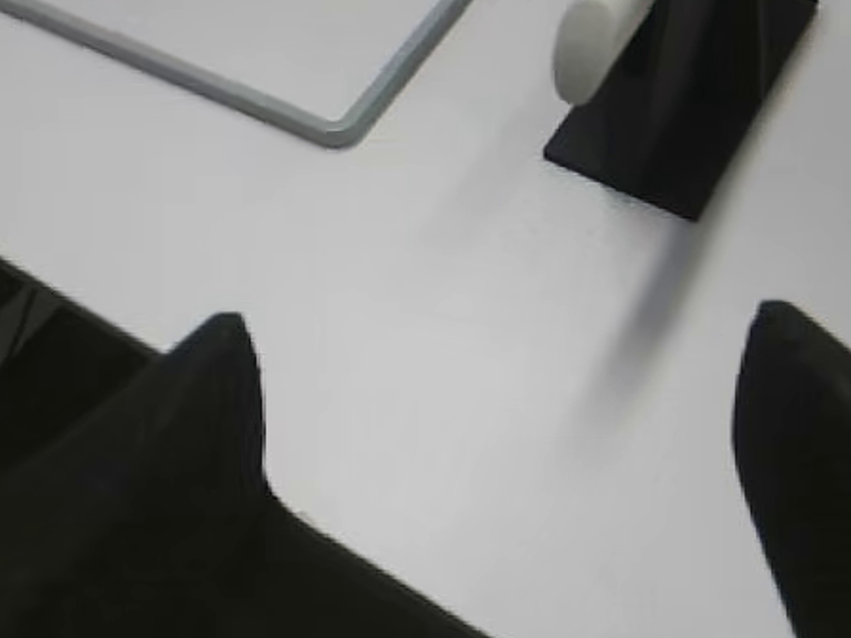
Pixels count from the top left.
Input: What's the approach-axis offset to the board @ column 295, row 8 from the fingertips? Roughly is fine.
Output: Approx. 16 inches
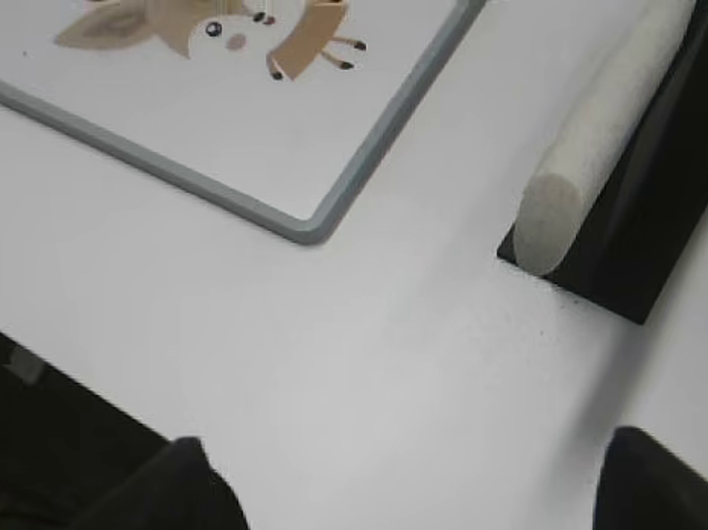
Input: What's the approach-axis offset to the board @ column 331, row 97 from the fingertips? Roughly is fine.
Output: Approx. 17 inches
